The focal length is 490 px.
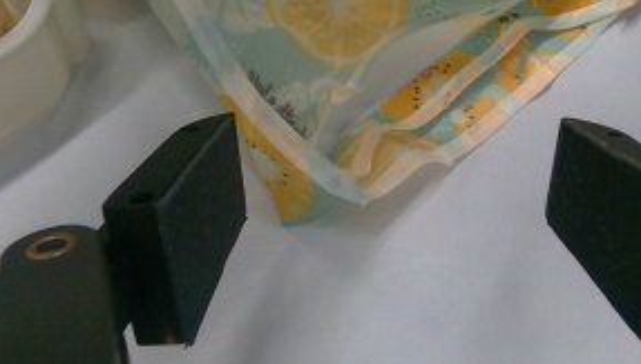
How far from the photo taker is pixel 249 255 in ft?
0.525

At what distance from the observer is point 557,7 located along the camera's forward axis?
21.7 cm

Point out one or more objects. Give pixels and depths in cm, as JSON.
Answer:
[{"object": "lemon-print cloth bag", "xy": [383, 16], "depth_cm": 18.1}]

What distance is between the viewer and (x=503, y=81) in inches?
7.86

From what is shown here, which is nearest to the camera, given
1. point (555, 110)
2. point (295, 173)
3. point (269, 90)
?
point (295, 173)

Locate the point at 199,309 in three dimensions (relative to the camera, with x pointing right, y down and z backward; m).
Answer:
(-0.021, 0.023, -0.090)

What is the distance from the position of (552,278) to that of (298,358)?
9.4 centimetres

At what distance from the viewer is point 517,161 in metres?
0.188

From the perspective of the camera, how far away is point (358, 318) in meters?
0.155

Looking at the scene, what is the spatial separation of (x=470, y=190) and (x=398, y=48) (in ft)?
0.207

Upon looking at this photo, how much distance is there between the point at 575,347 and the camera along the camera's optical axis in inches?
6.22

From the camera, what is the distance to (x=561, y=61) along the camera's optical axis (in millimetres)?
210

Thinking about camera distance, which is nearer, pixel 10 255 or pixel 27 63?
pixel 10 255

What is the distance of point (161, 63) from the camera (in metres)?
0.188

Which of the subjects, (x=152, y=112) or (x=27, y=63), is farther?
(x=152, y=112)

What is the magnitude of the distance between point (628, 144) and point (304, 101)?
0.114 metres

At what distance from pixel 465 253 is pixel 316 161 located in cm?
6.6

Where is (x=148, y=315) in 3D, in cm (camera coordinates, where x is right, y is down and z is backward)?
(-2.8, 2.2, -8.2)
